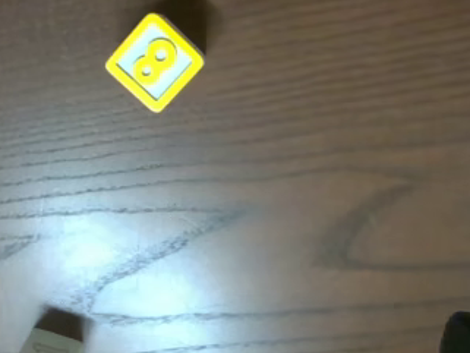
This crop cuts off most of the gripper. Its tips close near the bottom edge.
I need to line up with the block at column 155, row 62. How far sideways? Left by 1.9 centimeters.
Looking at the wrist camera feed, what's the up/down separation between the block at column 155, row 62 and the gripper's pointing line? Up by 3.4 centimeters.
Forward distance along the gripper's axis, fingertips to the block at column 155, row 62? 12.1 centimeters.
